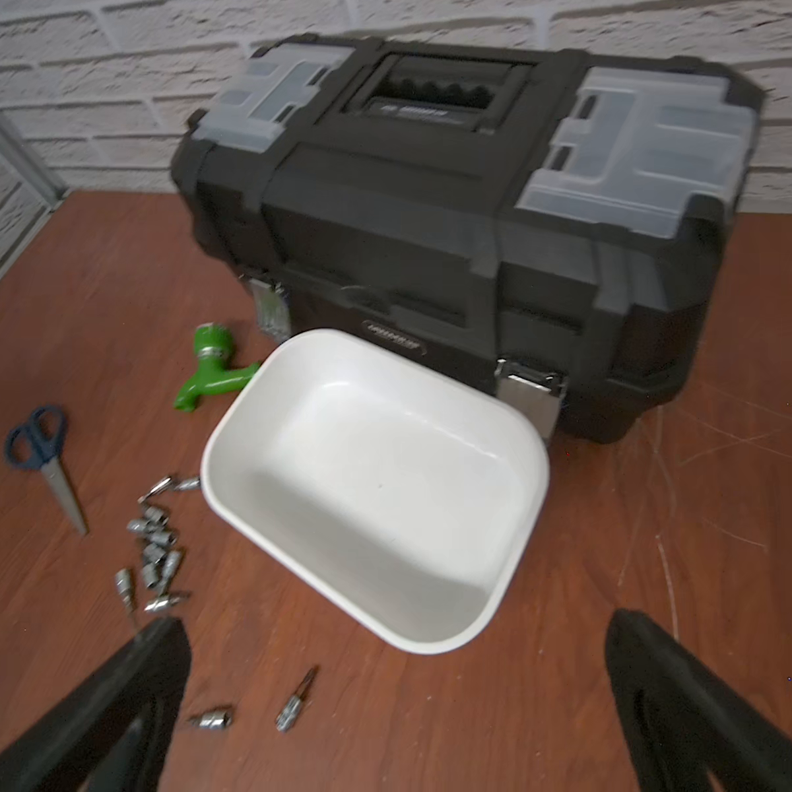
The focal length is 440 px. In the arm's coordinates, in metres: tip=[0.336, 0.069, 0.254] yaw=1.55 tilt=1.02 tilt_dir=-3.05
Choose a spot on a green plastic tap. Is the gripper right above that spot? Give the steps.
Green plastic tap: at (212, 381)
Spot straight below the gripper: (470, 669)
Offset right in the image: about -0.236 m
Offset up in the image: about 0.228 m
Image right, in the arm's axes = (cos(yaw), sin(yaw)) = (cos(1.55), sin(1.55)) = (0.021, 1.000)
Image up, in the arm's axes = (-sin(yaw), cos(yaw)) = (-1.000, 0.021)
Move = offset right * image right + offset up * image up = -0.236 * (0.021, 1.000) + 0.228 * (-1.000, 0.021) = (-0.233, -0.231) m
Goal = tip + move = (0.336, 0.069) + (-0.233, -0.231) = (0.103, -0.162) m
Distance to move = sqrt((-0.233)^2 + (-0.231)^2) = 0.328 m
Lined up (within 0.02 m)? 0.328 >= 0.02, so no
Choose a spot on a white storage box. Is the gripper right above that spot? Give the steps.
White storage box: at (375, 471)
Spot straight below the gripper: (470, 669)
Offset right in the image: about -0.069 m
Offset up in the image: about 0.134 m
Image right, in the arm's axes = (cos(yaw), sin(yaw)) = (cos(1.55), sin(1.55)) = (0.021, 1.000)
Image up, in the arm's axes = (-sin(yaw), cos(yaw)) = (-1.000, 0.021)
Move = offset right * image right + offset up * image up = -0.069 * (0.021, 1.000) + 0.134 * (-1.000, 0.021) = (-0.135, -0.066) m
Goal = tip + move = (0.336, 0.069) + (-0.135, -0.066) = (0.201, 0.003) m
Distance to move = sqrt((-0.135)^2 + (-0.066)^2) = 0.150 m
Lined up (within 0.02 m)? 0.150 >= 0.02, so no
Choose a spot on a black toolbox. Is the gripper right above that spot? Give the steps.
Black toolbox: at (468, 204)
Spot straight below the gripper: (470, 669)
Offset right in the image: about 0.025 m
Offset up in the image: about 0.213 m
Image right, in the arm's axes = (cos(yaw), sin(yaw)) = (cos(1.55), sin(1.55)) = (0.021, 1.000)
Image up, in the arm's axes = (-sin(yaw), cos(yaw)) = (-1.000, 0.021)
Move = offset right * image right + offset up * image up = 0.025 * (0.021, 1.000) + 0.213 * (-1.000, 0.021) = (-0.212, 0.029) m
Goal = tip + move = (0.336, 0.069) + (-0.212, 0.029) = (0.124, 0.098) m
Distance to move = sqrt((-0.212)^2 + 0.029^2) = 0.214 m
Lined up (within 0.02 m)? 0.214 >= 0.02, so no
